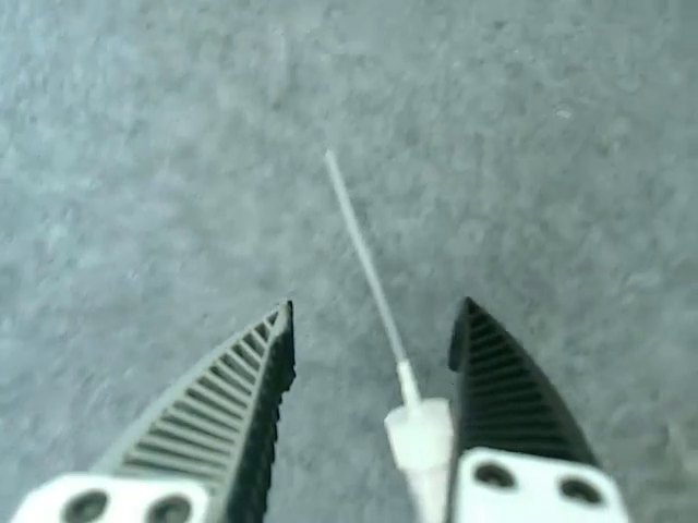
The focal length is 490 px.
The real-world distance between the surface at (653, 250) and the surface at (569, 70) is approximately 9.1cm.
The z-distance from the camera to the surface at (213, 128) is 21.1cm.
From the lens, the surface at (113, 252) is about 19.5cm away.
Of the surface at (264, 351) and the surface at (653, 250), the more remote from the camera is the surface at (653, 250).
The range from the camera to the surface at (411, 106) is 22.1cm.
